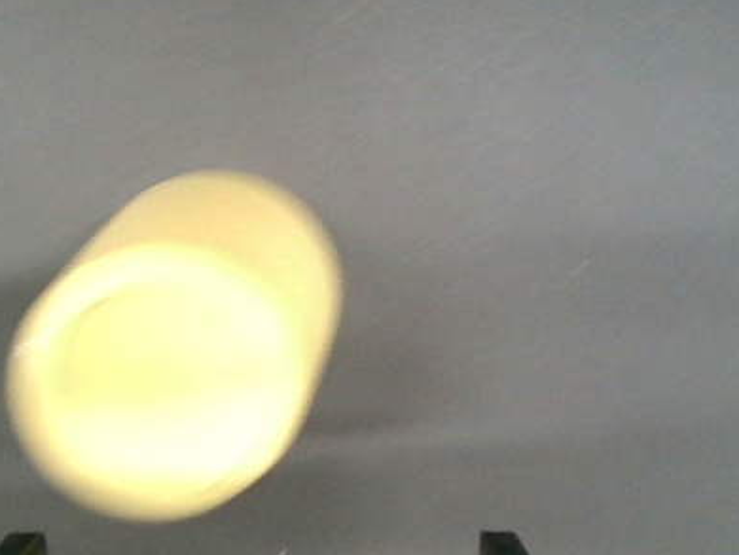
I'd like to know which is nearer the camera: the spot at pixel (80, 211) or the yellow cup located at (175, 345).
The yellow cup located at (175, 345).
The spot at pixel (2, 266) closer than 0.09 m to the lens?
No.
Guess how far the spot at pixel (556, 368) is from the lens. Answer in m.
Around 0.248 m.
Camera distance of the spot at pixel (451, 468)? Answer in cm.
Around 24.7 cm.
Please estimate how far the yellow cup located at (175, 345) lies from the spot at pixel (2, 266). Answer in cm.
Around 10.5 cm.
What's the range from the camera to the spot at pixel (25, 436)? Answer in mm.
Around 219 mm.
